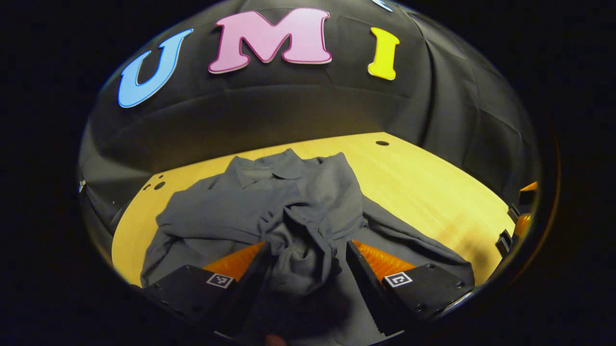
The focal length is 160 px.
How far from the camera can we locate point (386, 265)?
0.084m

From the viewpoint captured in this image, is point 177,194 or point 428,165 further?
point 428,165

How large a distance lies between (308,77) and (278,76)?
0.298 feet

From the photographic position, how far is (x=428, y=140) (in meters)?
0.553

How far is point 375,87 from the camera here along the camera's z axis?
0.458 meters

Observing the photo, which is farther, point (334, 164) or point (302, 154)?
point (302, 154)

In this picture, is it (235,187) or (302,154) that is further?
(302,154)

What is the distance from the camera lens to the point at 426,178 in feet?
1.072

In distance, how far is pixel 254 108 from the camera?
1.353 feet

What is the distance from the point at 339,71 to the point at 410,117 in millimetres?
445

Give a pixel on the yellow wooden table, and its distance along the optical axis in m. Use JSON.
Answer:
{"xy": [433, 192], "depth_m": 0.276}

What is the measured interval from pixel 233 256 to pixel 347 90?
57.7 cm

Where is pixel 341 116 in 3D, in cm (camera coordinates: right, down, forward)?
(12.6, -25.6, 52.2)

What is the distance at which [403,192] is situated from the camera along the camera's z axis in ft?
0.940

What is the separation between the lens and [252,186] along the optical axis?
332mm

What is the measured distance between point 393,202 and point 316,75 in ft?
1.485

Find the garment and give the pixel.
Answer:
(269, 206)

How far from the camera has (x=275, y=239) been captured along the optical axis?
0.192m

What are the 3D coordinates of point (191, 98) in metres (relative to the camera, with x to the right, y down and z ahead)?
(-0.348, -0.267, 0.302)
